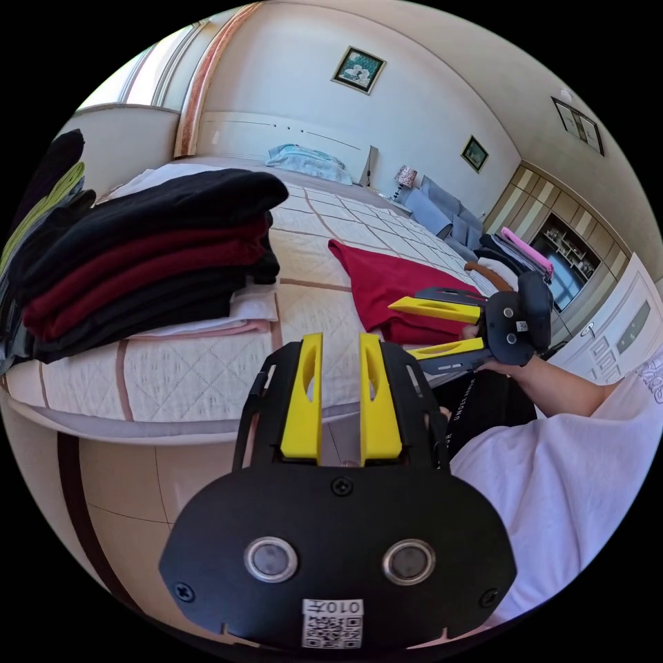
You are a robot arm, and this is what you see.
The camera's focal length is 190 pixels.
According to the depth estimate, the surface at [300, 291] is 263 mm from the camera.
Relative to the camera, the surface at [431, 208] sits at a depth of 1817 mm.
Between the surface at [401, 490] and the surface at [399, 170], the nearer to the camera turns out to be the surface at [401, 490].
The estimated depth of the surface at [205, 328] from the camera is 173 mm.
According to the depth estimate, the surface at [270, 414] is 73 mm from the camera.
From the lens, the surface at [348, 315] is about 271 mm away.
